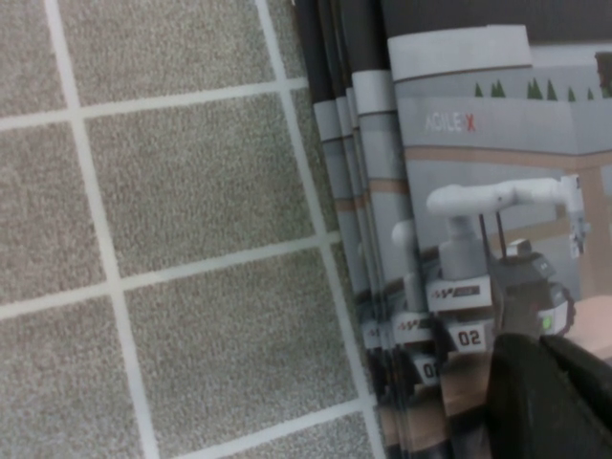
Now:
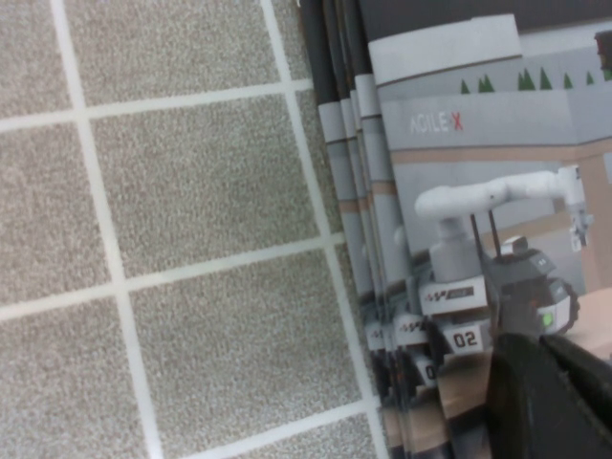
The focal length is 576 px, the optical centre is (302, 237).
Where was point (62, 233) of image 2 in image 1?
[57, 233]
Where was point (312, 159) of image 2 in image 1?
[307, 157]
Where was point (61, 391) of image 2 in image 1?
[56, 391]
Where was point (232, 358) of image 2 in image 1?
[228, 357]
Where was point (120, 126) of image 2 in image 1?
[115, 126]
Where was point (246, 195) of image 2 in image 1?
[241, 194]
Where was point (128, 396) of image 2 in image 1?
[124, 395]
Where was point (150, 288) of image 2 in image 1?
[145, 287]
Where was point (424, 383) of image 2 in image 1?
[422, 382]
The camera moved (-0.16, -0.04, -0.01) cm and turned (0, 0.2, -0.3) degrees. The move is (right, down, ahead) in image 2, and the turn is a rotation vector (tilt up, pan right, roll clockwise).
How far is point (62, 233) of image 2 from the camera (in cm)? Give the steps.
Match in image 1: (57, 233)
Lens distortion: small
With the camera's turn undone = (57, 233) rotated by (0, -0.2, 0.3) degrees = (55, 232)
Disparity in x = 55 - 62 = -7 px, too small to triangulate
Depth ~ 13.0 cm
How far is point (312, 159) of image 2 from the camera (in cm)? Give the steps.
Match in image 1: (307, 157)
Lens distortion: small
With the camera's turn undone = (307, 157) rotated by (0, -0.2, 0.3) degrees = (305, 157)
Disparity in x = 305 - 312 = -7 px, too small to triangulate
Depth ~ 14.8 cm
